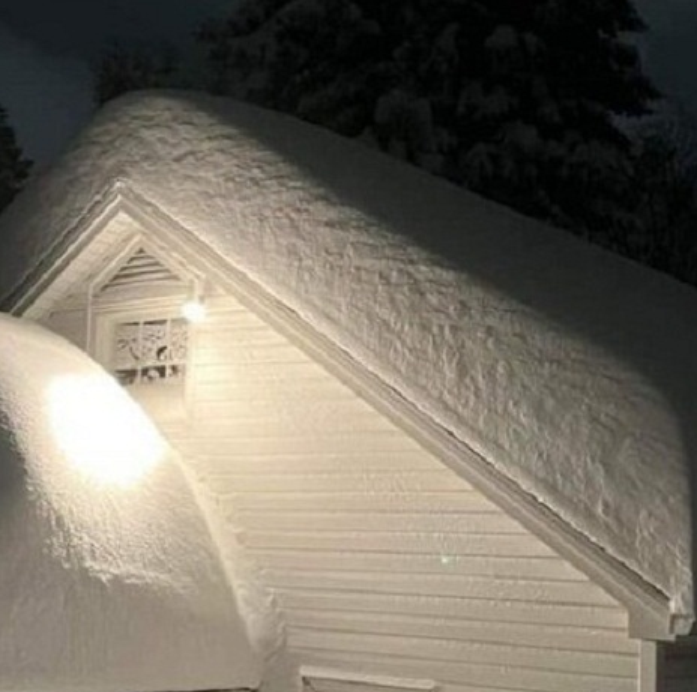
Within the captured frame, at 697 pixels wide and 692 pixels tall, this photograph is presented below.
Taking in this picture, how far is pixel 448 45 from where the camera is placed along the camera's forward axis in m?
26.0

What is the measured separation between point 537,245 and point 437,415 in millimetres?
5155

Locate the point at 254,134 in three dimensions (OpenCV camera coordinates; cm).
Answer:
(-87, -195, 1372)

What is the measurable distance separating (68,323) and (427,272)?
4173 millimetres

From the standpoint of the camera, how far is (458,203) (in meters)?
15.9

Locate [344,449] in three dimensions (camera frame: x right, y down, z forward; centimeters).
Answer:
(-3, 81, 1154)

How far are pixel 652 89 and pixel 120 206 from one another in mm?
16521

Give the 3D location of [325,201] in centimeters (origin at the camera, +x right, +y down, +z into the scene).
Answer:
(-19, -120, 1243)

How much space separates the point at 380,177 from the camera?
15.3 metres

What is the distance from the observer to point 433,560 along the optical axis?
10910 mm

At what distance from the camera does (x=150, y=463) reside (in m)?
12.0

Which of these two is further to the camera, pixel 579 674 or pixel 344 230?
pixel 344 230

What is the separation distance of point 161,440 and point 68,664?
107 inches

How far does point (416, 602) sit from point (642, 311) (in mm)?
4290

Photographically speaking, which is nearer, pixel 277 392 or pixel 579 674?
pixel 579 674

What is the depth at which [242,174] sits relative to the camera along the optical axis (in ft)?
42.6

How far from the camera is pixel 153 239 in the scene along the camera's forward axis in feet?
43.2

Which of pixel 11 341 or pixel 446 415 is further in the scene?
pixel 11 341

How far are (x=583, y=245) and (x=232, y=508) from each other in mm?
6664

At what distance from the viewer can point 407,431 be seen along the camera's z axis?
1095 cm

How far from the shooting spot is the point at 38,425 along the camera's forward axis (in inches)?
448
